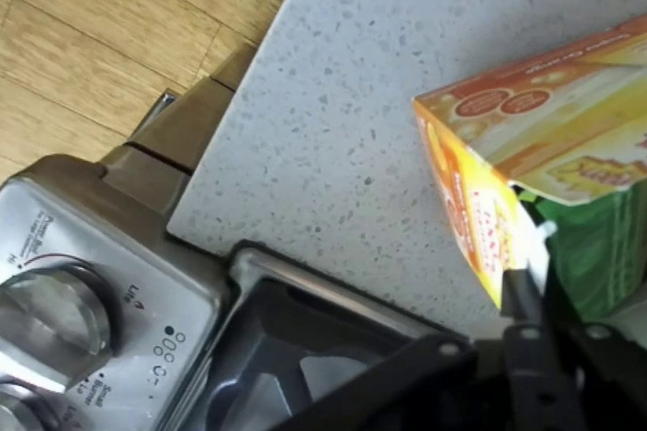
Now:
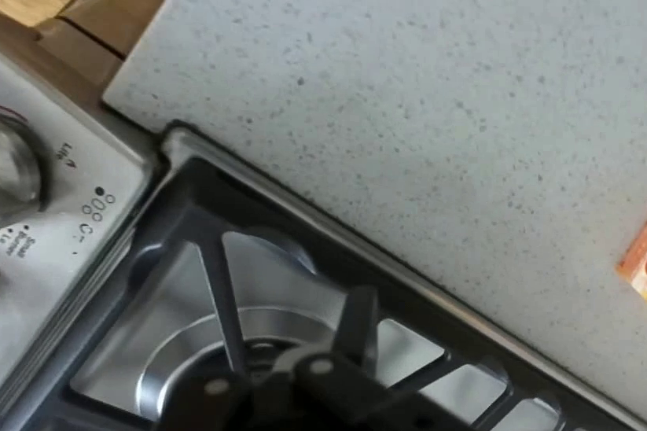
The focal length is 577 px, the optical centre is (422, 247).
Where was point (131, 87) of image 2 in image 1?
[194, 214]
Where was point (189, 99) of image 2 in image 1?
[253, 217]
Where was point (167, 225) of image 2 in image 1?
[241, 359]
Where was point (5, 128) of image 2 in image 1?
[71, 279]
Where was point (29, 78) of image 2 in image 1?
[92, 222]
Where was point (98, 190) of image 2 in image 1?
[168, 330]
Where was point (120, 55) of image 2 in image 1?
[189, 173]
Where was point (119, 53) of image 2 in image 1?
[188, 171]
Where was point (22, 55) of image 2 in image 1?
[85, 198]
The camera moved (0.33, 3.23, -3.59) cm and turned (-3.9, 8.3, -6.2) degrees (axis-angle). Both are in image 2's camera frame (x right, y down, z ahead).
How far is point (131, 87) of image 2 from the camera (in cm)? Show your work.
Match in image 1: (194, 214)
Lens distortion: small
With the camera's turn undone = (194, 214) rotated by (3.9, -8.3, 6.2) degrees = (96, 139)
Shift in y = 139 - 87 = 52 px
Pixels from centre = 139 - 247 = -108 px
Depth = (focal length * move down - pixels from centre * move ahead) / shift = (577 * 3.23 - (-108) * (-3.59)) / 52 = (1863.71 - 387.72) / 52 = 1475.99 / 52 = 28.4 cm
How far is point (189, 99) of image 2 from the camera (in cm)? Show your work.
Match in image 1: (253, 217)
Lens distortion: small
With the camera's turn undone = (253, 217) rotated by (3.9, -8.3, 6.2) degrees = (163, 151)
Shift in y = 151 - 99 = 52 px
Pixels from centre = 151 - 247 = -96 px
Depth = (focal length * move down - pixels from centre * move ahead) / shift = (577 * 3.23 - (-96) * (-3.59)) / 52 = (1863.71 - 344.64) / 52 = 1519.07 / 52 = 29.2 cm
